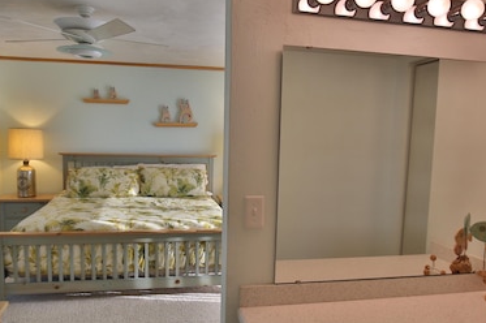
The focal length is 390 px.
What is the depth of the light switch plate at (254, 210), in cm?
146.9
